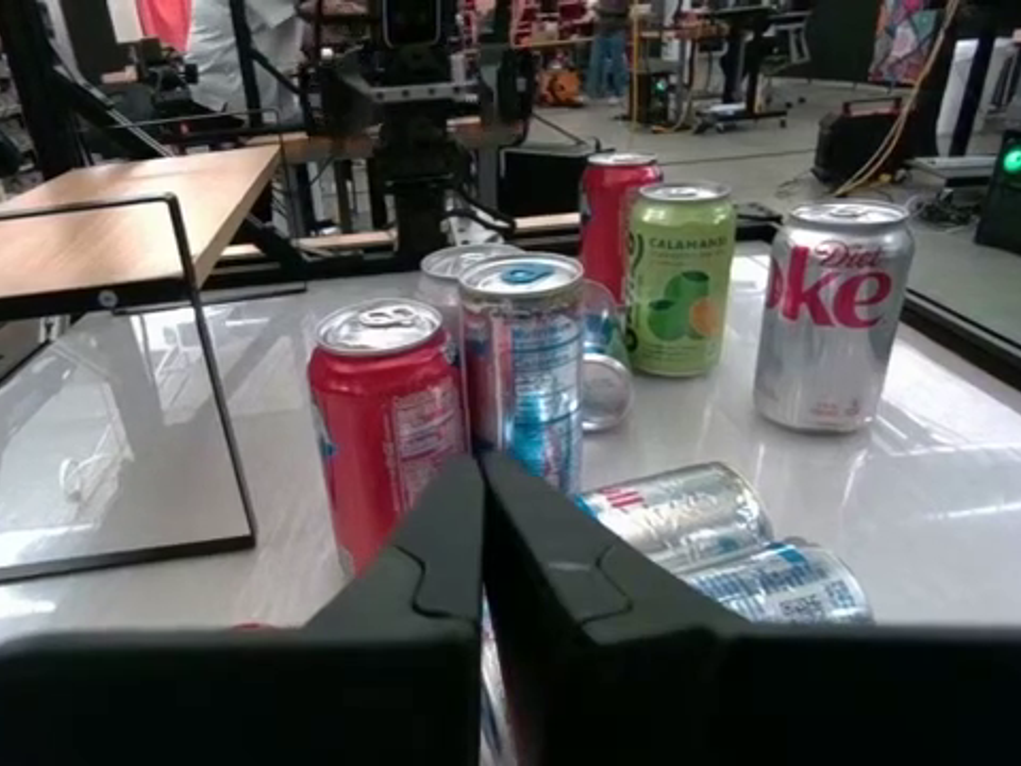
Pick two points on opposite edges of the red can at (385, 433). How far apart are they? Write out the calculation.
True size ≈ 5.8 cm
Opposite edges: (322, 444), (462, 420)
Size in pixels = sqrt((462 - 322)^2 + (444 - 420)^2) = 142 px
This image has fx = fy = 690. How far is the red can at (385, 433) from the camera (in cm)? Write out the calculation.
Depth = focal length * true size / size in pixels = 690 * 5.8 / 142 = 28.2 cm
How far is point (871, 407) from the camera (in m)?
0.385
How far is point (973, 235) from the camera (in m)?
3.113
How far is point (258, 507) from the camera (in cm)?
39.5
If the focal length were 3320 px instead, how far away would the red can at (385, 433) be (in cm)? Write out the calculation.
Depth = focal length * true size / size in pixels = 3320 * 5.8 / 142 = 135.6 cm
